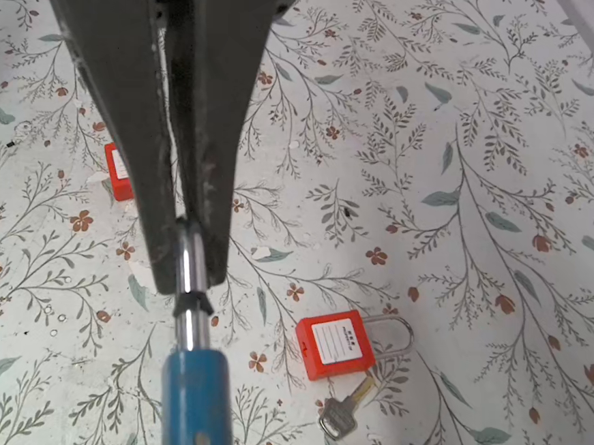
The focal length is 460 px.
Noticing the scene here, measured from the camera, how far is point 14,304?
309mm

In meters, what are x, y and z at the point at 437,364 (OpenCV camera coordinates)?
(0.100, 0.101, 0.371)

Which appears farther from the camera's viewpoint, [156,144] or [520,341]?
[520,341]

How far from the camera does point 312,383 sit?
0.34 m

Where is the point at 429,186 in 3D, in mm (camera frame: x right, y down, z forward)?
(115, -30, 459)

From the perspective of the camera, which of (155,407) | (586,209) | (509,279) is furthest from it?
(586,209)

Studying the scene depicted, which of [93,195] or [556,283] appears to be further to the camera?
[556,283]

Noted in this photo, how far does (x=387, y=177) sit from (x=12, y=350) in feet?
1.14

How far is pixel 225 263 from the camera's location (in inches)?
4.52

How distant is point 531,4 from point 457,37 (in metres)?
0.13

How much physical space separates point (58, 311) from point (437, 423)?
0.936 feet

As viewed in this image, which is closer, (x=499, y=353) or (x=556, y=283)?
(x=499, y=353)

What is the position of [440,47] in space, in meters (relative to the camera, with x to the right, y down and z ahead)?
(0.153, -0.184, 0.566)

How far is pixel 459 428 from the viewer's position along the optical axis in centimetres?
35.2

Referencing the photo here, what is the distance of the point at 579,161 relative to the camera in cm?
51.7

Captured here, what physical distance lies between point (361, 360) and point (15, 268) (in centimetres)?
26.9

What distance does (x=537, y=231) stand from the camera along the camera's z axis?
18.10 inches

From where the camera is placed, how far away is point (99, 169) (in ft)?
1.26

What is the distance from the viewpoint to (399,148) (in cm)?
47.4

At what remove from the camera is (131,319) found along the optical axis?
327 mm

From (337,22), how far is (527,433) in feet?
1.37

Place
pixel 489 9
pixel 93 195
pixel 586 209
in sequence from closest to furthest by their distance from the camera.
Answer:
pixel 93 195, pixel 586 209, pixel 489 9

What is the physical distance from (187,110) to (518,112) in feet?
1.65
